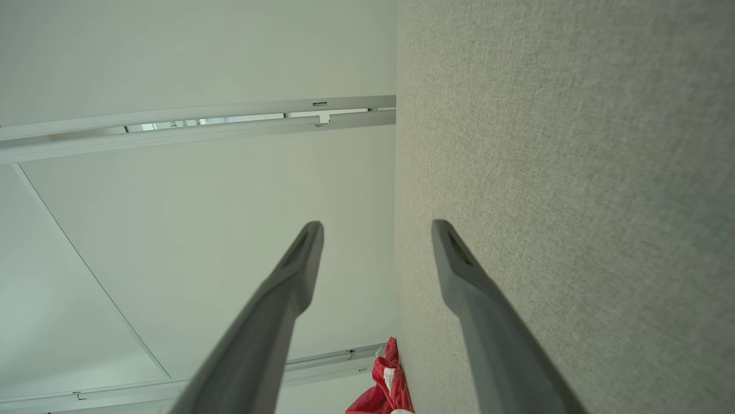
What is the depth value of the point at (383, 73)?

27.4 inches

How far off is the point at (420, 231) from whoever took this picture?

13.5 inches

Which is closer to the camera if you compare the point at (292, 281) and the point at (573, 118)?

the point at (292, 281)

Pick the nearer of the point at (82, 389) and the point at (306, 186).

the point at (306, 186)

